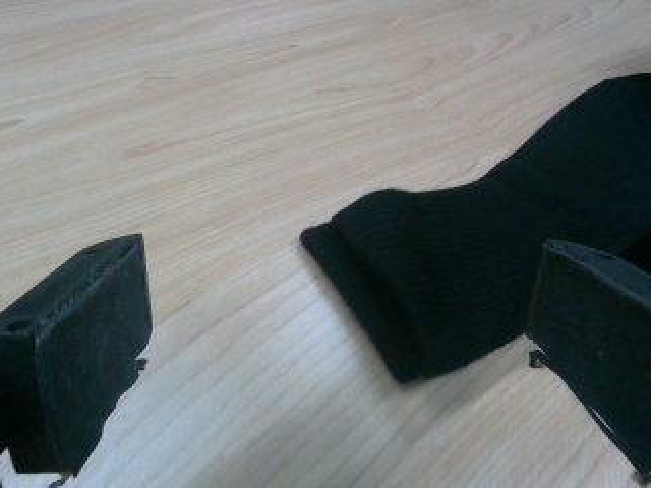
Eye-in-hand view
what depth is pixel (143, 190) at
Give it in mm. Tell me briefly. 194 mm from the camera.
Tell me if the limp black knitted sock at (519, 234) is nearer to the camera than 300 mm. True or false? true
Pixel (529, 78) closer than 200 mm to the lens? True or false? false
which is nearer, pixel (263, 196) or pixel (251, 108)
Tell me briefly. I'd say pixel (263, 196).
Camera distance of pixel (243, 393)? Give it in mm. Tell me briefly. About 138 mm from the camera.
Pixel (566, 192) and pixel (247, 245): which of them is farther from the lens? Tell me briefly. It's pixel (566, 192).
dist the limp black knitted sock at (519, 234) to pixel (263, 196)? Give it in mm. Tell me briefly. 111 mm
